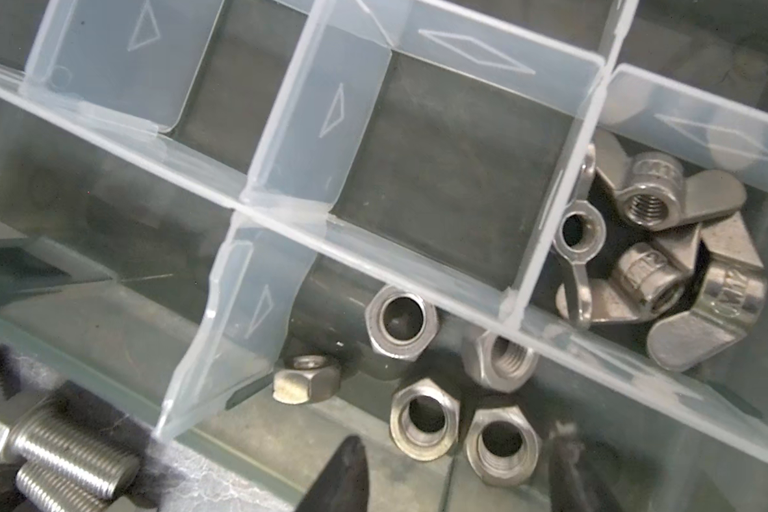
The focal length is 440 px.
[request] What left/right and up/down correction puts the wing nuts seen at <659, 256> dead ahead of the jaws? No need to be exact. Tell me briefly.
[reply] Roughly 65 mm right and 15 mm up.
[request] How far should I advance the hand so its fingertips are level with the silver nuts seen at <426, 417>? No need to be exact. Tell me briefly.
[reply] Estimated 48 mm.
[request] side-to-side offset of the silver nuts seen at <426, 417> from fingertips
No need to be exact. Tell me briefly.
[reply] Maybe 9 mm left.
[request] Distance the end effector must still advance to come level with the wing nuts seen at <659, 256>? No need to be exact. Tell me briefly.
[reply] Around 57 mm forward.
